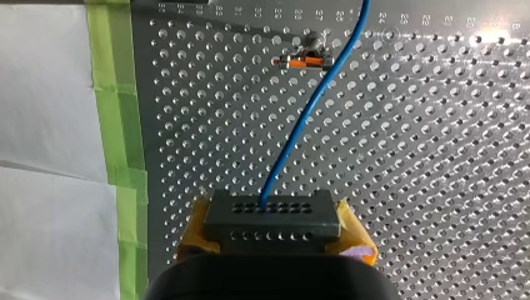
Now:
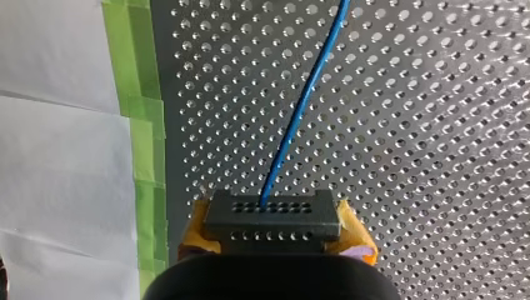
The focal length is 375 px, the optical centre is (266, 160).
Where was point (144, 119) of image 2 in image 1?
[129, 187]
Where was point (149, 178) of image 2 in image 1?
[132, 238]
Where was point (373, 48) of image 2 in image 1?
[326, 130]
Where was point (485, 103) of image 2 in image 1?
[423, 176]
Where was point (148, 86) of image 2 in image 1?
[133, 159]
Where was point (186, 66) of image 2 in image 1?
[168, 143]
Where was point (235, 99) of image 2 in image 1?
[210, 170]
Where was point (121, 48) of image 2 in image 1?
[111, 127]
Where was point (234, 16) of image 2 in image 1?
[209, 103]
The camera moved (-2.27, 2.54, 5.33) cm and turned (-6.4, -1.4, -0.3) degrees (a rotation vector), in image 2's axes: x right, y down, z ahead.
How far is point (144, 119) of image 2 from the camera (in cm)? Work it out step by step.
Match in image 1: (129, 187)
Lens distortion: small
With the camera's turn undone = (129, 187) rotated by (6.4, 1.4, 0.3) degrees = (139, 144)
Shift in y = 144 − 119 = 25 px
Pixels from centre = 144 − 160 = -16 px
Depth = (focal length × move down − pixels from centre × move ahead) ÷ shift = (375 × 2.54 − (-16) × 5.33) ÷ 25 = (952.5 − (-85.28)) ÷ 25 = 1037.78 ÷ 25 = 41.5 cm
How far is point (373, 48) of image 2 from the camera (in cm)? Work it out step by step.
Match in image 1: (326, 130)
Lens distortion: small
With the camera's turn undone = (326, 130) rotated by (6.4, 1.4, 0.3) degrees = (337, 87)
Shift in y = 87 − 48 = 39 px
Pixels from centre = 87 − 160 = -73 px
Depth = (focal length × move down − pixels from centre × move ahead) ÷ shift = (375 × 2.54 − (-73) × 5.33) ÷ 39 = (952.5 − (-389.09)) ÷ 39 = 1341.59 ÷ 39 = 34.4 cm
